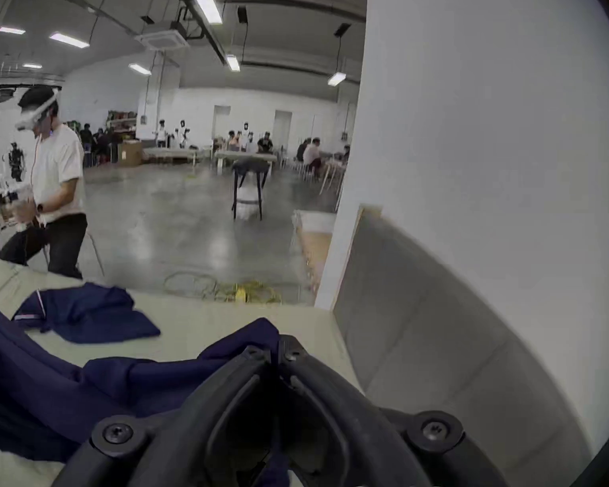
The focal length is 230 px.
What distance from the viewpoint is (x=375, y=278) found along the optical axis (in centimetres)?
51.5

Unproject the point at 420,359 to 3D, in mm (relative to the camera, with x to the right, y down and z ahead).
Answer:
(204, 197, 328)

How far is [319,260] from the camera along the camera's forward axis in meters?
2.023

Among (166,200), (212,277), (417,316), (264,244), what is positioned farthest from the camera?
(166,200)

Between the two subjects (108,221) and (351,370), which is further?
(108,221)

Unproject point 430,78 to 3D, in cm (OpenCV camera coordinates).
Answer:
(36.6, -44.6, 46.0)

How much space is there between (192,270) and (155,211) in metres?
1.616

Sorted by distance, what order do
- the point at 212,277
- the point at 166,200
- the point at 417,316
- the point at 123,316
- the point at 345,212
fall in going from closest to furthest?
1. the point at 417,316
2. the point at 123,316
3. the point at 345,212
4. the point at 212,277
5. the point at 166,200

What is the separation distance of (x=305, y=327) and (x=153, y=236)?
2.059 metres

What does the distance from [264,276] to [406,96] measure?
1495 mm

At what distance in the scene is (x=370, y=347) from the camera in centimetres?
49.1

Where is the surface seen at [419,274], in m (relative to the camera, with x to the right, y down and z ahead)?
(0.209, 0.055, 0.376)

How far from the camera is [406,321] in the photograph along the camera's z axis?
0.386m

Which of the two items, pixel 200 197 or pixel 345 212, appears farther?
pixel 200 197

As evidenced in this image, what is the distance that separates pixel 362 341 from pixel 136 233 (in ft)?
7.933

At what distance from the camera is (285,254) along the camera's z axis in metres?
2.115

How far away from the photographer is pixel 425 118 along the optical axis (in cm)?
51.2

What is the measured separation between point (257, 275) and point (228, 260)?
31.7 cm

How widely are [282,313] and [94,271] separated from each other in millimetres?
1705

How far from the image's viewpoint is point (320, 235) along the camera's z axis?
101.74 inches

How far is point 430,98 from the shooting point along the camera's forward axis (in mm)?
479

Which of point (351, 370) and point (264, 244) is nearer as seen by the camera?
point (351, 370)

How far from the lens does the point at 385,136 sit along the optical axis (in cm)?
72.6
